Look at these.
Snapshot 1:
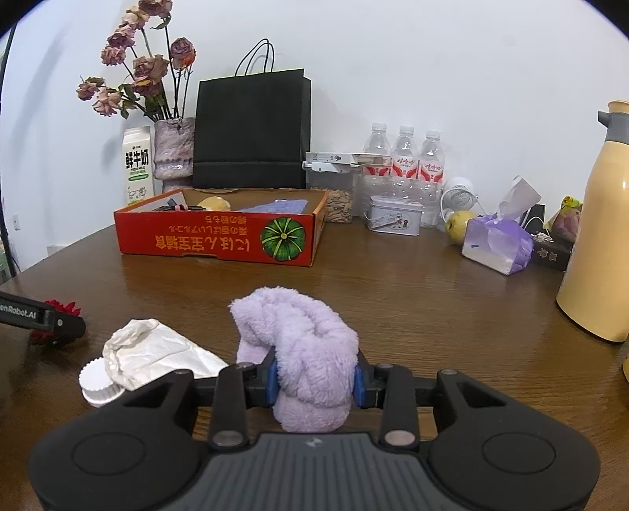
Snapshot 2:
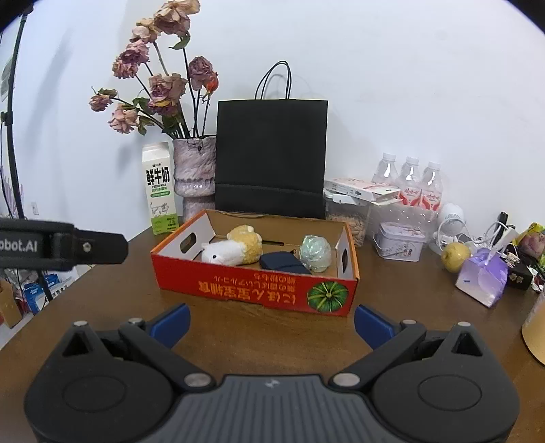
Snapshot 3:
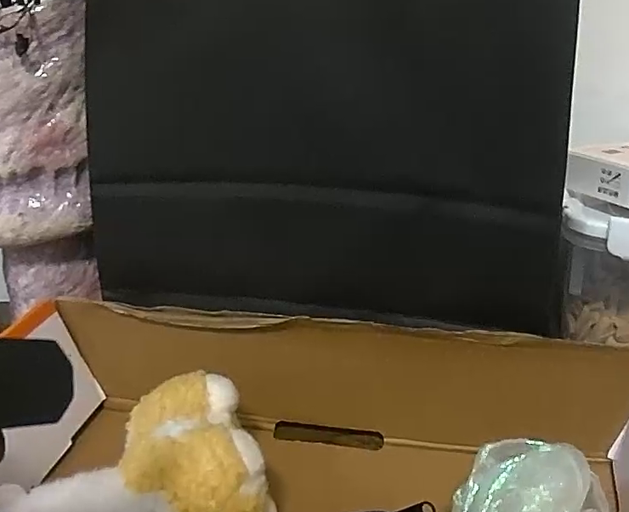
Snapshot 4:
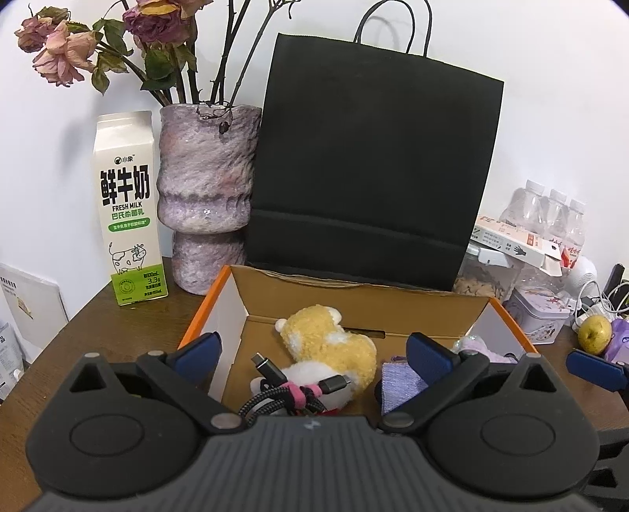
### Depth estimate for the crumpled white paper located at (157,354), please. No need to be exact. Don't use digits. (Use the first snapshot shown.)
one hundred eighty-four millimetres

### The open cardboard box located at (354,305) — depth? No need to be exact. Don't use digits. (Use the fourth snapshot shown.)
three hundred twenty-nine millimetres

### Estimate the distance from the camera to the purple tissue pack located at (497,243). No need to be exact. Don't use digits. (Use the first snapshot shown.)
four hundred six millimetres

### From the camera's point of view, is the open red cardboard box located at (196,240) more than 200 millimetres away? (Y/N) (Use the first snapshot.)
Y

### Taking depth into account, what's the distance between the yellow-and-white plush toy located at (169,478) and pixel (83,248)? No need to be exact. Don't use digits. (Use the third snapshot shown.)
two hundred fourteen millimetres

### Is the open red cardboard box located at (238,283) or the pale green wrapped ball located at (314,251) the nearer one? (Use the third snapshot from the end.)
the open red cardboard box

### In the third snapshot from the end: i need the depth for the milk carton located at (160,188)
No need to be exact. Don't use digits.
five hundred seventy-eight millimetres

